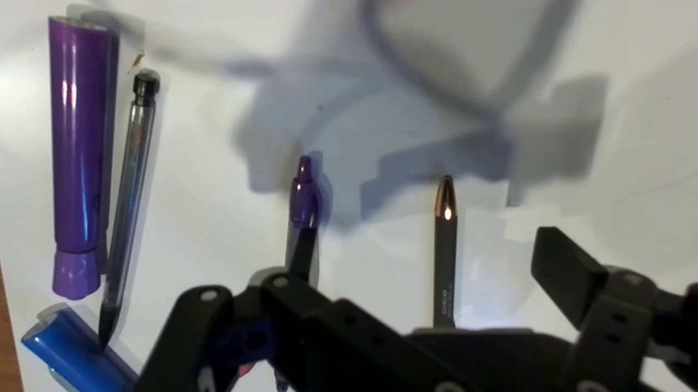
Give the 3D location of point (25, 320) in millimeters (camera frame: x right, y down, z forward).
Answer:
(-167, 62, 205)

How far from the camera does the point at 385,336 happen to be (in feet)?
0.281

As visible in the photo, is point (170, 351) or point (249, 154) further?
point (249, 154)

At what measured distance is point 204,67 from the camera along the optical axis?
0.166m

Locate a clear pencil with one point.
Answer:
(128, 190)

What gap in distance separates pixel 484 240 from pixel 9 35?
226 mm

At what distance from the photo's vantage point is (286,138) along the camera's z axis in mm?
181

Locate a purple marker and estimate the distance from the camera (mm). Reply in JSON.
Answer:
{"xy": [81, 141], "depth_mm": 159}

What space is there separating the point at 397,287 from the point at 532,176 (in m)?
0.090

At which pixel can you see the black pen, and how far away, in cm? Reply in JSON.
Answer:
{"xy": [446, 256], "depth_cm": 20.8}

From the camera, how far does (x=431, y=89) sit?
0.584ft

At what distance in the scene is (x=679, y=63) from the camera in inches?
7.23

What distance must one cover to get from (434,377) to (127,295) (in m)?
0.189

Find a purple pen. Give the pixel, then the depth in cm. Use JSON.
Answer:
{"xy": [303, 201], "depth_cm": 18.6}

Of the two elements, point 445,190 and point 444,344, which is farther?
point 445,190

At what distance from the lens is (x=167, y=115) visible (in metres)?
0.172

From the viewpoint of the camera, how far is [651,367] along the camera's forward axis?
264mm

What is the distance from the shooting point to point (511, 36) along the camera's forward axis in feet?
0.566

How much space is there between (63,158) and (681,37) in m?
0.269

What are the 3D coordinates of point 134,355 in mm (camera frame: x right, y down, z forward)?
(-121, 87, 222)

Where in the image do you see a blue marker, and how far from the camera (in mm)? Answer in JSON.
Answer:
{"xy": [76, 348], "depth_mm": 203}

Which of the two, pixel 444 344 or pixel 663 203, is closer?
pixel 444 344
